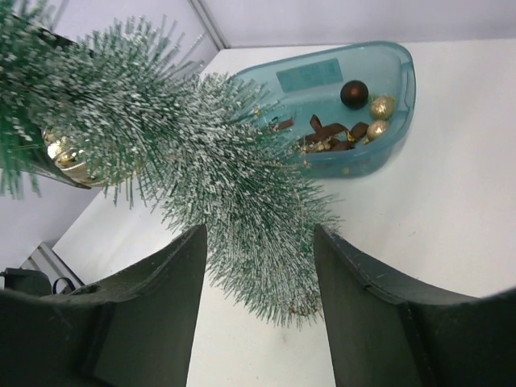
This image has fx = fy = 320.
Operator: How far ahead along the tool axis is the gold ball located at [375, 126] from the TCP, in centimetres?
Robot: roughly 30.0 cm
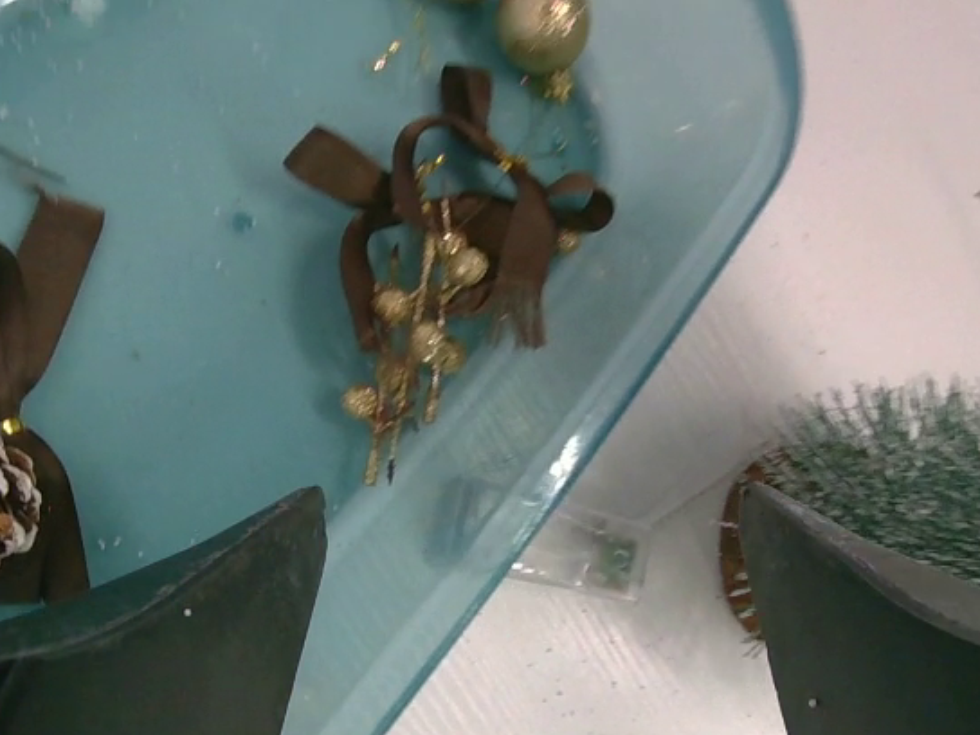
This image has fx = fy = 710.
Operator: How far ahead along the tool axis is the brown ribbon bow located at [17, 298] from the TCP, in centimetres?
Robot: roughly 8.2 cm
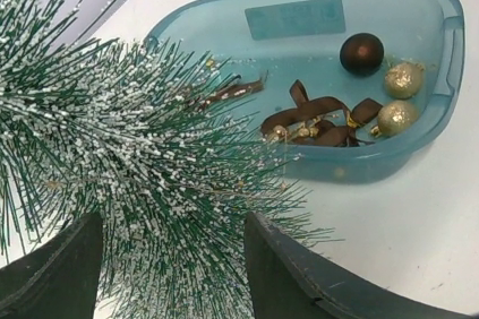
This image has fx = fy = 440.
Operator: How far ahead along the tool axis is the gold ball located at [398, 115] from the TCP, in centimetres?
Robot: roughly 23.4 cm
